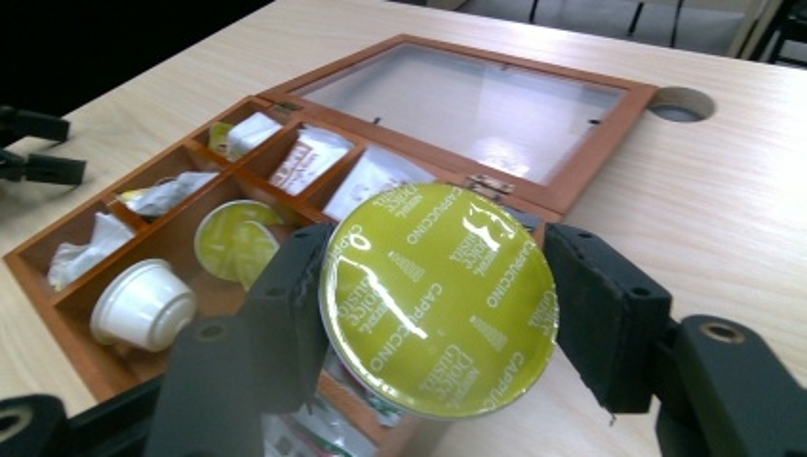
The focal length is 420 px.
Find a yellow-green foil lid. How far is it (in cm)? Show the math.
Pixel: (438, 299)
Edge pixels: (322, 301), (554, 301)
Span in the image = 554 - 322 = 232 px
Actual span ≈ 4.9 cm
Depth = focal length · actual span / span in the image = 420 · 4.9 / 232 = 8.9 cm
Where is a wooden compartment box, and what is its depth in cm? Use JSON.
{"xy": [164, 244], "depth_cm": 25.2}
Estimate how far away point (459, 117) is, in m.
0.348
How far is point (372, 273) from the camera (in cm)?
8.6
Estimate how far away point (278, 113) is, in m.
0.311
